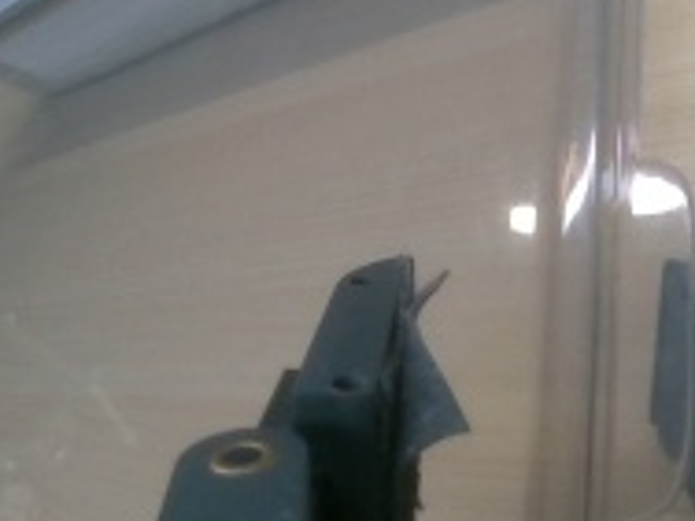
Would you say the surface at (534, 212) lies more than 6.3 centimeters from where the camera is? yes
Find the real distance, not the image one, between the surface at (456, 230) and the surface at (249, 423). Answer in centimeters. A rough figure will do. about 6 centimeters
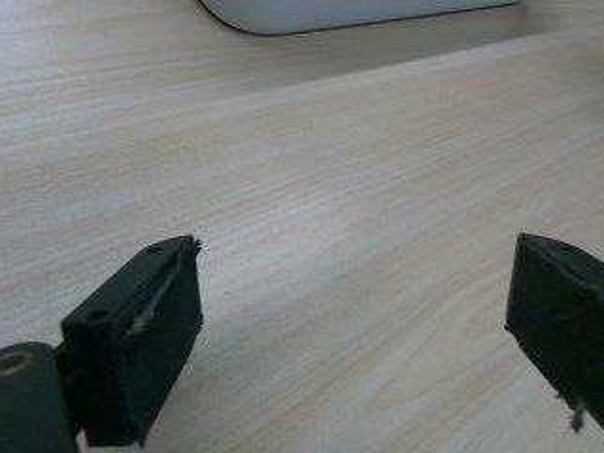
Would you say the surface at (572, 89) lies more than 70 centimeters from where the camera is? no
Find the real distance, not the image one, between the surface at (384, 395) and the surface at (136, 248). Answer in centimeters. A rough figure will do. about 9 centimeters
